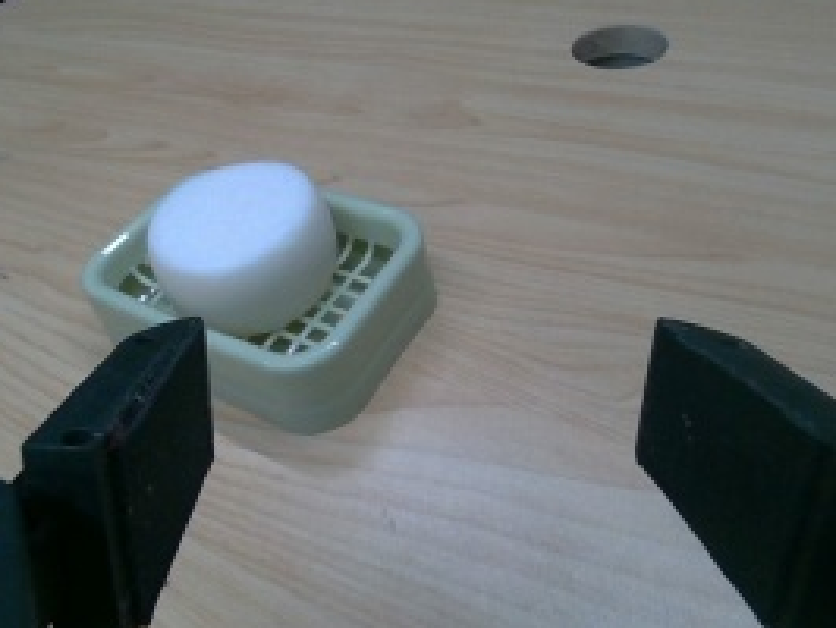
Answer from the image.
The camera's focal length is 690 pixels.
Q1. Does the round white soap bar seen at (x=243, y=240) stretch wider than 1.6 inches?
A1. Yes

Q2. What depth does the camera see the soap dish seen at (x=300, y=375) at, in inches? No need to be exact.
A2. 8 inches

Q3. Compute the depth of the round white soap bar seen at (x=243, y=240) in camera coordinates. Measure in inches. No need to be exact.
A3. 9 inches

